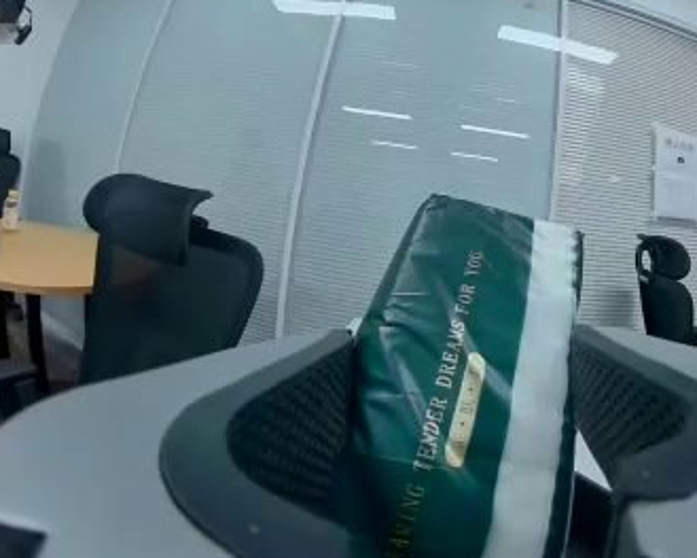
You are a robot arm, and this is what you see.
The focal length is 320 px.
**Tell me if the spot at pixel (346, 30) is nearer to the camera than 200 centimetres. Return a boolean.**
True

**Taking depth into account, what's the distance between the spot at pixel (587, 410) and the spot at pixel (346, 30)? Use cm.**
160.9 centimetres.

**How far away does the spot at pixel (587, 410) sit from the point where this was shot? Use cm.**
7.8 centimetres.

